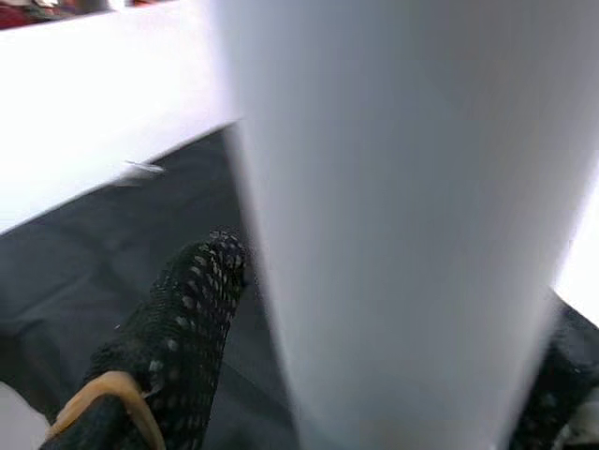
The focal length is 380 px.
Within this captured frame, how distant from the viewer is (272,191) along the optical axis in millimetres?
56

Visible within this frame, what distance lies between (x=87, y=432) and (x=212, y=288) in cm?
3.0

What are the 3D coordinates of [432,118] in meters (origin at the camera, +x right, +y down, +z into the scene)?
(0.015, -0.012, 0.044)

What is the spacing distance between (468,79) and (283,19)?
21 millimetres

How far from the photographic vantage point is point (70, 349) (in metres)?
0.234

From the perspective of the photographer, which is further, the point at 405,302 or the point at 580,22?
the point at 405,302

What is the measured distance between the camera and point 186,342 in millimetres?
61

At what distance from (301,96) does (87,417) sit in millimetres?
55

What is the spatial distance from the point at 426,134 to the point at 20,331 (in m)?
0.301

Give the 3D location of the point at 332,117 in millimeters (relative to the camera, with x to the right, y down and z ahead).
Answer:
(4, -13, 47)

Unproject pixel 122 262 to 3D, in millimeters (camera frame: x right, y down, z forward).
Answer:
(-139, 32, 299)

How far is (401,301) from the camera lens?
0.192 ft

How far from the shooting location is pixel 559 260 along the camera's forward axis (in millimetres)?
56

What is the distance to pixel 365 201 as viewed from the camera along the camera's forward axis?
0.051 m

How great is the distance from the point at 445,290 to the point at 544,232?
0.015 meters

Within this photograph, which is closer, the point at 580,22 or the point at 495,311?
the point at 580,22

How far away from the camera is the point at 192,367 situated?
0.061m

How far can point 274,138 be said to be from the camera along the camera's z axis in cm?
5.1

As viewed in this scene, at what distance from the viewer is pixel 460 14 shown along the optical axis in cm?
3.8

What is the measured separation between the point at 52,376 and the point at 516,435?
0.798 ft
